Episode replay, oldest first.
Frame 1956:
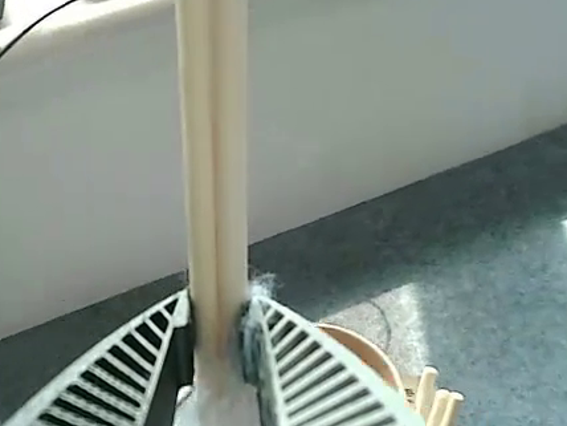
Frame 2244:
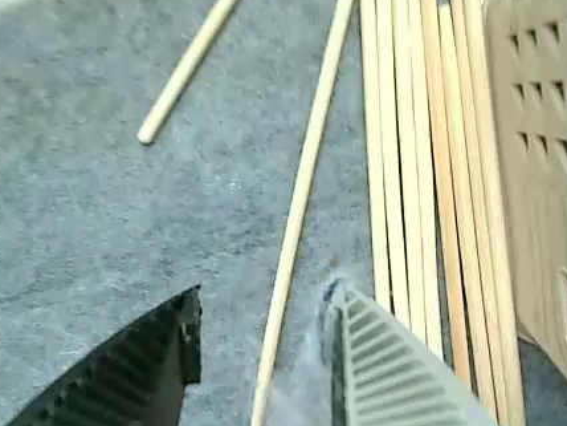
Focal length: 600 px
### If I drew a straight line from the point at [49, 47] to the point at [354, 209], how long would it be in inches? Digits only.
5.1

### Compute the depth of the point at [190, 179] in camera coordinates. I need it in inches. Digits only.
8.8

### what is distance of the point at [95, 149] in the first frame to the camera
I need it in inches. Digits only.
16.3

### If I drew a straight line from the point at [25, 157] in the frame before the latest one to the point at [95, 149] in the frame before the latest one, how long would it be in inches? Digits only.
1.9

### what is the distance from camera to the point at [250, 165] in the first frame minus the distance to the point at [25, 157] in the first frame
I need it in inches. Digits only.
3.7

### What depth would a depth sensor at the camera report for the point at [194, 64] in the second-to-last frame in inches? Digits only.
4.4

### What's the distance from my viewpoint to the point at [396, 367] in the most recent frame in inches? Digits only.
4.1

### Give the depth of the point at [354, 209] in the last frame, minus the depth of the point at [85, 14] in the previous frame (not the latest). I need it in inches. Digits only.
-4.6

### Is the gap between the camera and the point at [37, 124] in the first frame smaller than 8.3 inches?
no

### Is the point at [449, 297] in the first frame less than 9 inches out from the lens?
no

